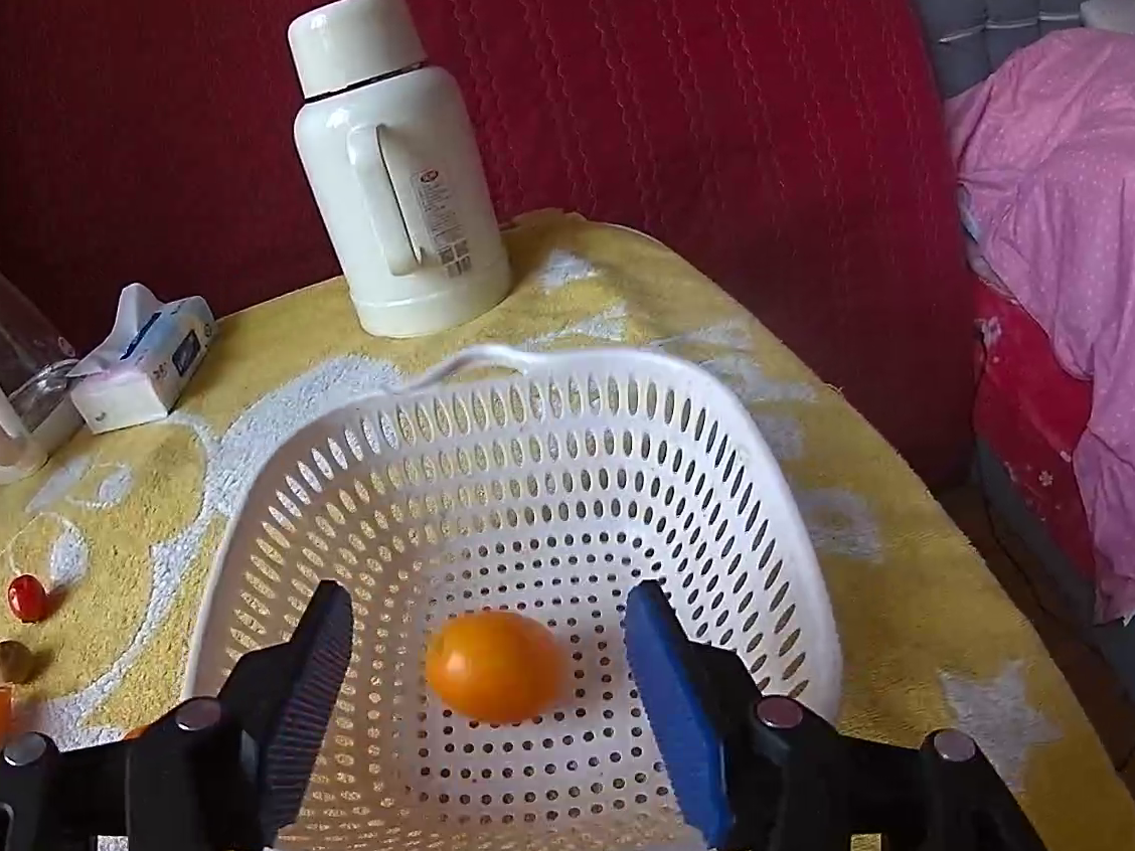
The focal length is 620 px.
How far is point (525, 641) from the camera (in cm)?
18.1
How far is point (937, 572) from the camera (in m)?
0.19
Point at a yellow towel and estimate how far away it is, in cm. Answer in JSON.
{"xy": [929, 650], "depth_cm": 16.8}
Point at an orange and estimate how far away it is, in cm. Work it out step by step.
Location: (492, 668)
Edge pixels: (426, 659), (561, 674)
Span in the image = sqrt((561 - 426)**2 + (674 - 659)**2) = 136 px
True span ~ 4.2 cm
Distance from the camera = focal length * true span / span in the image = 620 * 4.2 / 136 = 19.1 cm
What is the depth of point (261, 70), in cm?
79.8
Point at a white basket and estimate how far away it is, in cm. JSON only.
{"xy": [548, 486], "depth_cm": 24.3}
